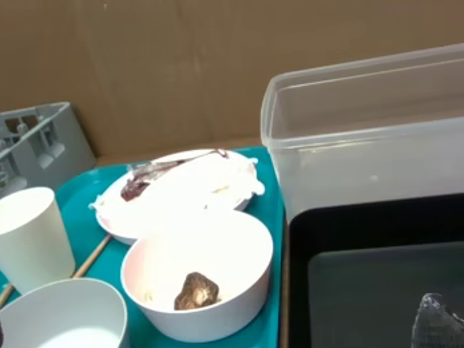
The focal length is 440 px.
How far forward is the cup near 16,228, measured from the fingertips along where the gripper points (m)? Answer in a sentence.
The cup near 16,228 lies ahead of the gripper tips, along the gripper axis, by 0.232 metres.
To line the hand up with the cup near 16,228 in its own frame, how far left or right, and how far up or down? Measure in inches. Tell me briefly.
Shift 6.3 inches left and 5.2 inches down.
